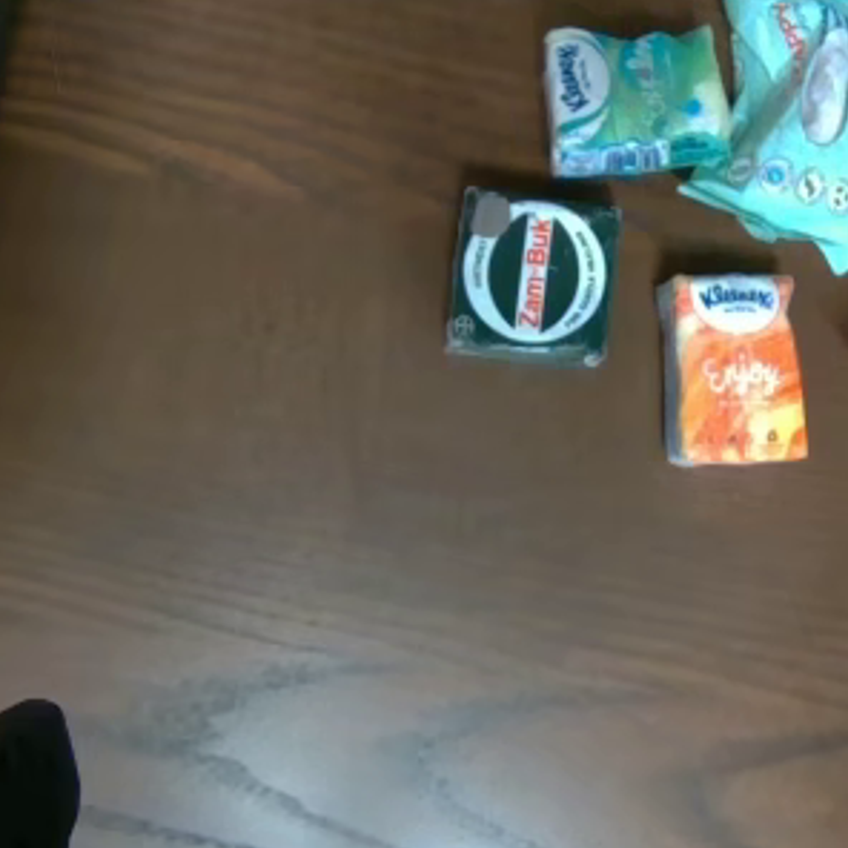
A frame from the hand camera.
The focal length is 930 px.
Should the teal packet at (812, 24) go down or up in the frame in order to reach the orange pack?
down

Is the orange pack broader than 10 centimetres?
nope

